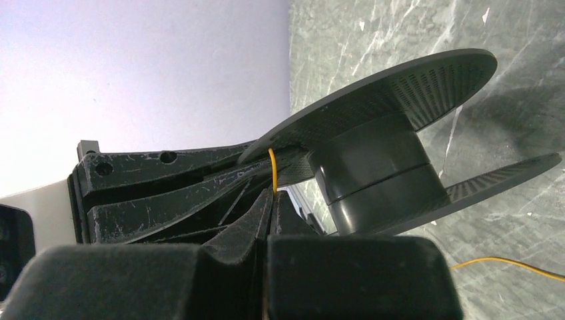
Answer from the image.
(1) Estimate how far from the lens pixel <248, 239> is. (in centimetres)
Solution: 8.0 centimetres
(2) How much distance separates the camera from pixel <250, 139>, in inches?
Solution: 31.4 inches
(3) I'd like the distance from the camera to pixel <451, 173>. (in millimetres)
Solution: 277 millimetres
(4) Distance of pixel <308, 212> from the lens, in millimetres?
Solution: 747 millimetres
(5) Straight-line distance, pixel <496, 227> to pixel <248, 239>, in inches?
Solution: 9.8 inches
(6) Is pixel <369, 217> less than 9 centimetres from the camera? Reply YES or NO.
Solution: NO
